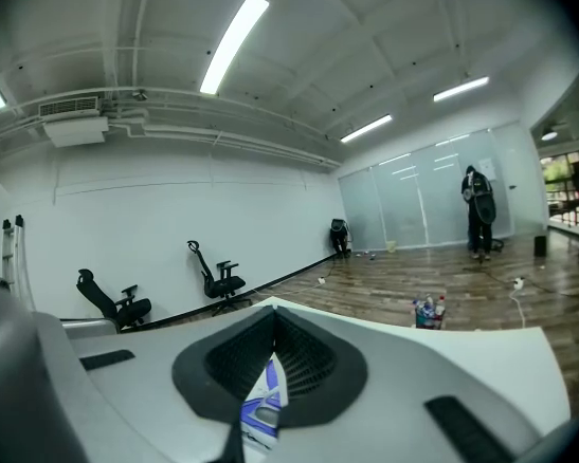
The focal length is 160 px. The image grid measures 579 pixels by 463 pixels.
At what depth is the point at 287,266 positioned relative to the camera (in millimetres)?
3301

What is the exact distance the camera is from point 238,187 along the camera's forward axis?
2.82 meters

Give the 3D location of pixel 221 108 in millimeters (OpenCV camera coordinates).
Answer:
(-1139, -2167, 2229)

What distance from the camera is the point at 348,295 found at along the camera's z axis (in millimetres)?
2052

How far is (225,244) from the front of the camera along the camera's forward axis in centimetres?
252.8

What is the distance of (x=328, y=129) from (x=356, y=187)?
69.60 inches

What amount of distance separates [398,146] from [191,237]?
4.93 meters

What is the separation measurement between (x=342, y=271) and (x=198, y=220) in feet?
9.17

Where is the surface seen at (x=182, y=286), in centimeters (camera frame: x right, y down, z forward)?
(-156.2, 83.0, 198.8)

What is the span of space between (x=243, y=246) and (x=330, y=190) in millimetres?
3214

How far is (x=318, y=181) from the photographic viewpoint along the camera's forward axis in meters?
4.39

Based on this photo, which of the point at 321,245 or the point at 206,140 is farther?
the point at 321,245

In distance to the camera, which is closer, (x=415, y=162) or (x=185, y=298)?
(x=185, y=298)

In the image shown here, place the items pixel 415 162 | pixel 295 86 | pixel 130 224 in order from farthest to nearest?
pixel 415 162 → pixel 295 86 → pixel 130 224

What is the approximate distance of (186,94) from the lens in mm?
1754

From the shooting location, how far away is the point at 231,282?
205.4cm

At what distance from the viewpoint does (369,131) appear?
12.369 feet

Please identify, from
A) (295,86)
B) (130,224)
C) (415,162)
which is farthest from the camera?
(415,162)

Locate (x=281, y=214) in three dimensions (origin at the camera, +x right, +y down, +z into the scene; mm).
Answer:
(-177, -372, 3372)

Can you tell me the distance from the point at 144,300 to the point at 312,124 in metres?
4.98

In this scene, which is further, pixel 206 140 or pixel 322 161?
pixel 322 161

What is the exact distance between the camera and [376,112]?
3278mm

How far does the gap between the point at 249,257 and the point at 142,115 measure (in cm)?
279.5
